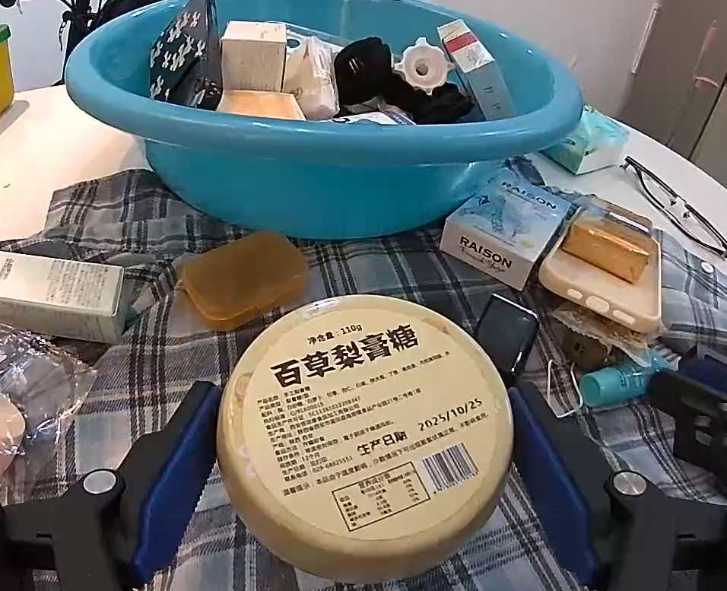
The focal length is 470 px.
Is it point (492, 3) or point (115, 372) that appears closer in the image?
point (115, 372)

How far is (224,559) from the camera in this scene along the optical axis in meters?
0.15

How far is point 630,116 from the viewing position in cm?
163.2

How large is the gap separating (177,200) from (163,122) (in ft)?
0.38

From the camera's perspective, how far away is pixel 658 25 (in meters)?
1.35

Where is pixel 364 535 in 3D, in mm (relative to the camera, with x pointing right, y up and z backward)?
(0, -47, -82)

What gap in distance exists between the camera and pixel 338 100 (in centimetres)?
31.3

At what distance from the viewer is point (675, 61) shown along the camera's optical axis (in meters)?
1.31

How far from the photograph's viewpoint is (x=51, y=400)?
0.17 meters

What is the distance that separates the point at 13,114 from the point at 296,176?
37.6 cm

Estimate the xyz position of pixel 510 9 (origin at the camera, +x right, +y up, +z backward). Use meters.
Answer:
(0.514, 0.982, -1.344)

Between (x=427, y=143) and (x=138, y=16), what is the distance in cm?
28.2

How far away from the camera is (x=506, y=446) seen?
9.8 cm

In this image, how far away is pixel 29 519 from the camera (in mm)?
64

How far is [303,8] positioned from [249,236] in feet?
0.94

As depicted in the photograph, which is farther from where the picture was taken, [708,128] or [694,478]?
[708,128]

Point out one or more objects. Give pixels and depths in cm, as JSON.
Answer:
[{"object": "amber pill case", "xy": [244, 276], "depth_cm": 22.8}, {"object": "blue basin", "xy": [290, 192], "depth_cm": 22.2}, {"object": "round cream tin", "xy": [366, 436], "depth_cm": 9.6}, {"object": "green-white box", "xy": [46, 295], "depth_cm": 17.5}]

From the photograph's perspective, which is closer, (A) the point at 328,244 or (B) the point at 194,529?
(B) the point at 194,529
